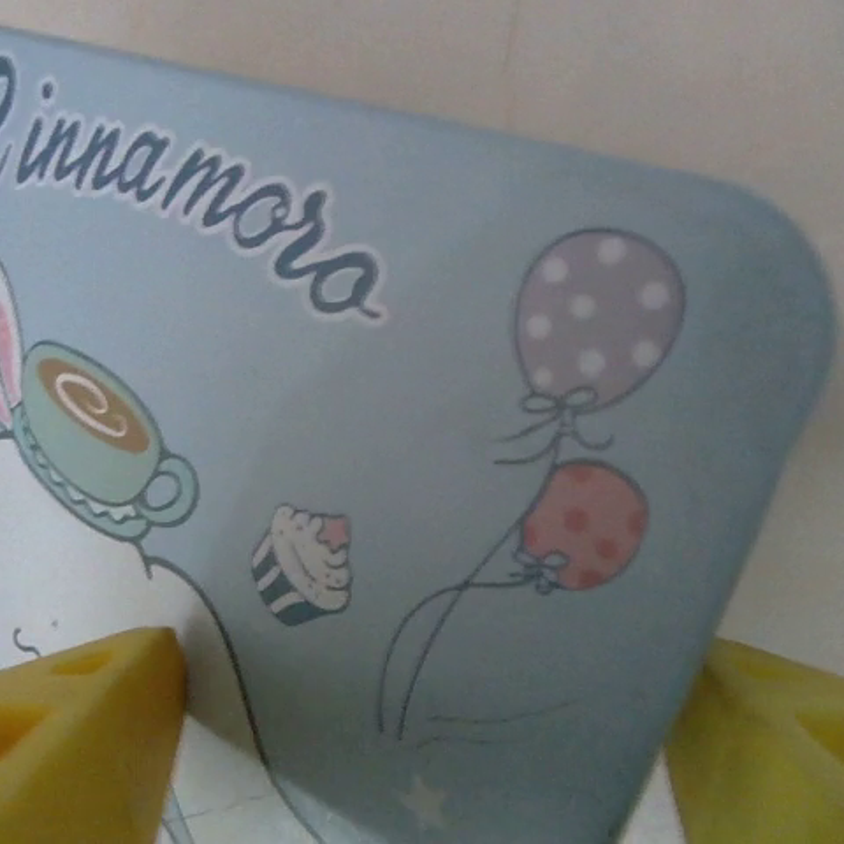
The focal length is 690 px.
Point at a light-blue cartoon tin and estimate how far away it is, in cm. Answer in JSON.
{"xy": [382, 352], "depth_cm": 7.4}
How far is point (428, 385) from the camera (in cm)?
7.2
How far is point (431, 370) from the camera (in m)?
0.071
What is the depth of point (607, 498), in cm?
6.5
